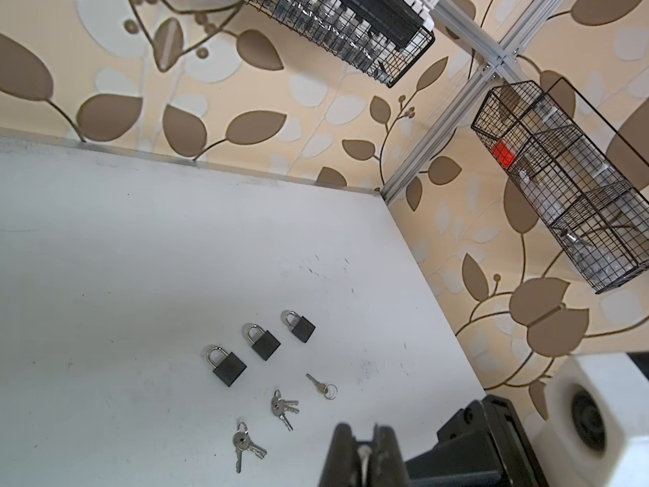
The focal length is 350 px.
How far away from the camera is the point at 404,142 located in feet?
2.83

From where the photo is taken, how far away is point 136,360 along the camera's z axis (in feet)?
1.41

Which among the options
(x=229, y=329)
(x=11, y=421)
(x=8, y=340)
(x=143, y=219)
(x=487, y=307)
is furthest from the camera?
(x=487, y=307)

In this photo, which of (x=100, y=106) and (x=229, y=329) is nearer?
(x=229, y=329)

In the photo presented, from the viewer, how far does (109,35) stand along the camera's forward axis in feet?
1.62

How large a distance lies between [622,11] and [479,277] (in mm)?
539

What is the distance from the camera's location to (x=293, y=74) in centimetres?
62.2

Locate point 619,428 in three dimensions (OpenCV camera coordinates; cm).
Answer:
(8.6, 5.1, 9.0)

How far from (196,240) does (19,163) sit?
226 millimetres

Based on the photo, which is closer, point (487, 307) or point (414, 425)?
point (414, 425)

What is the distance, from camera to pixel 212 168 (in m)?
0.70

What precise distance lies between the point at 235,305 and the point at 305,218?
253 millimetres

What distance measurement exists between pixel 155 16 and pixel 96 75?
0.384ft

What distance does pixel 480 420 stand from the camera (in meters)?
0.17

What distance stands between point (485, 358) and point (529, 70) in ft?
1.97

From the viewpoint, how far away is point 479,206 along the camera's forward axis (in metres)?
0.79

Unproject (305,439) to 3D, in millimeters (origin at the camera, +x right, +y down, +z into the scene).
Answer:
(-23, 243, 462)

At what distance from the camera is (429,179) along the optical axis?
900 mm

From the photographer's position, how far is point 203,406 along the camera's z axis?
431 mm

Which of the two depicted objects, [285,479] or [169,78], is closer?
[285,479]

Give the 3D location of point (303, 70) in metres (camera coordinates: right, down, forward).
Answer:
(-0.032, -0.283, 0.622)

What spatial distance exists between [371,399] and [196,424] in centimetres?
26.0

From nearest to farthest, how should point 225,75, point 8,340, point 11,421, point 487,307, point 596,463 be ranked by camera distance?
point 596,463
point 11,421
point 8,340
point 225,75
point 487,307
